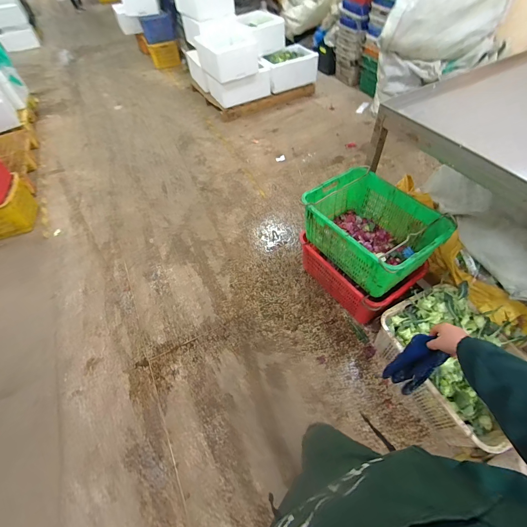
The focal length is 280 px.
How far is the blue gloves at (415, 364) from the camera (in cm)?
77.3
